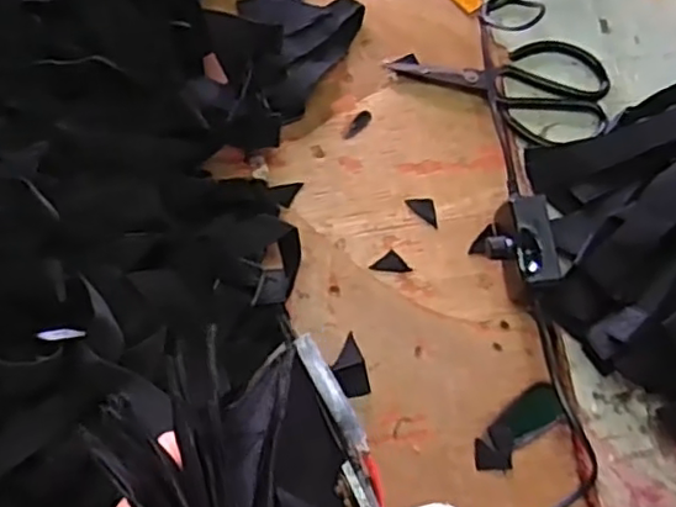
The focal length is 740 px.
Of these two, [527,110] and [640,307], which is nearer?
[640,307]

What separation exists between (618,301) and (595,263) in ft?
0.103

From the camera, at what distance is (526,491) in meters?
0.552

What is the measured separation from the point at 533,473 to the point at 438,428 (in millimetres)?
75

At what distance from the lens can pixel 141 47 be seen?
48.0cm

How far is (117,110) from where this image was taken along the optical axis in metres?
0.471

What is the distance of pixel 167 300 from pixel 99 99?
5.50 inches

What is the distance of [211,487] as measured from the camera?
0.319m

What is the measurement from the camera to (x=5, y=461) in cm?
46.9

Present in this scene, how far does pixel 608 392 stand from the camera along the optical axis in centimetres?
56.1

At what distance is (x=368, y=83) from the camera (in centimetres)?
62.2

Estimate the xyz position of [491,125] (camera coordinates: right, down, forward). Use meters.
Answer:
(0.126, -0.107, 0.604)

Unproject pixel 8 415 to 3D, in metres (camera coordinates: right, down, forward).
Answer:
(-0.214, 0.103, 0.484)

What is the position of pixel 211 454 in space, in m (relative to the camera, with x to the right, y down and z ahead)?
(-0.055, 0.086, 0.328)

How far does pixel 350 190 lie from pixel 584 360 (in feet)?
0.719

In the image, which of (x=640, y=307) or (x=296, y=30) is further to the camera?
(x=296, y=30)

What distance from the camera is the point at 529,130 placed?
1.995 feet

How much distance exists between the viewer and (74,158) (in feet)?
1.545

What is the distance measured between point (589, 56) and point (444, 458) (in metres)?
0.353

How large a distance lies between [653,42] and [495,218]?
220 millimetres
